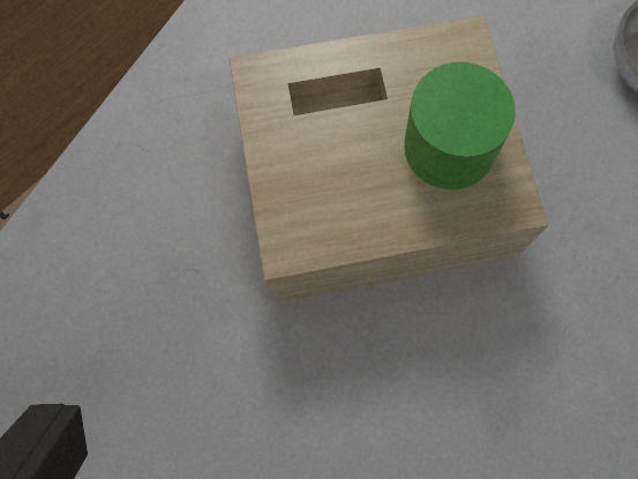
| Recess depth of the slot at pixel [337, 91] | 18 millimeters |
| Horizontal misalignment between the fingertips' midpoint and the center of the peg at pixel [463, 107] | 151 millimeters |
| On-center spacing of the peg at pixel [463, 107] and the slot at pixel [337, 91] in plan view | 71 millimeters |
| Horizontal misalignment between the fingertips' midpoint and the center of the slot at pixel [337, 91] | 179 millimeters |
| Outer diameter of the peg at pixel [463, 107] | 51 millimeters |
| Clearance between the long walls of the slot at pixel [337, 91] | 21 millimeters |
